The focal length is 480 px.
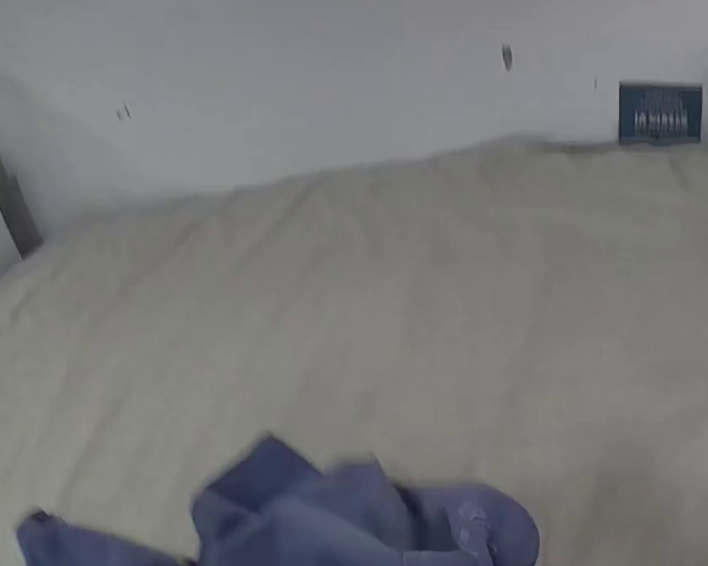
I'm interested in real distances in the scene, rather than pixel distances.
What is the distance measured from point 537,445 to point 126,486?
353 mm

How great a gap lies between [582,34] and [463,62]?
24.3cm

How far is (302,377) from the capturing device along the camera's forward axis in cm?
42.8

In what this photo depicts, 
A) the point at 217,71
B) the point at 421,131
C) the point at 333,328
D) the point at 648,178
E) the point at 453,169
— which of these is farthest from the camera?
the point at 217,71

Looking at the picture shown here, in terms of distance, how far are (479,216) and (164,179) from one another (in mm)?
991

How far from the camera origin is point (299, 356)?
0.45 metres

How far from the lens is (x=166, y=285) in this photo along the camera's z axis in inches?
27.51

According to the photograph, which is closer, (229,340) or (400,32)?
(229,340)

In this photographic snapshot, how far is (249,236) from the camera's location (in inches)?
30.43

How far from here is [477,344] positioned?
1.290 feet

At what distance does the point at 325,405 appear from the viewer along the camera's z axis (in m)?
0.39

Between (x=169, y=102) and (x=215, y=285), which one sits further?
(x=169, y=102)

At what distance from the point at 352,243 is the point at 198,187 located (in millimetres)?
784

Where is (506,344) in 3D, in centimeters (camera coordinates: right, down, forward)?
(12.7, 5.1, 38.2)

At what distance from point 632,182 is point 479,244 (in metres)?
0.28

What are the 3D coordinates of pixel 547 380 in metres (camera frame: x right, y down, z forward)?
(0.146, 0.073, 0.335)

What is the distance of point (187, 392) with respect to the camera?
46.2 centimetres

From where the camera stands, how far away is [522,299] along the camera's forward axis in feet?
1.41

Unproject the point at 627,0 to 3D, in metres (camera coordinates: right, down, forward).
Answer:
(0.466, -0.582, 0.727)

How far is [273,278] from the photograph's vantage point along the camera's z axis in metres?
0.61

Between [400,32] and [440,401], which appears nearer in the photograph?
[440,401]

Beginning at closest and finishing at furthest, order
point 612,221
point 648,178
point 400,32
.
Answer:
point 612,221, point 648,178, point 400,32

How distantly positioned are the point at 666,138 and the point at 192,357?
0.95m
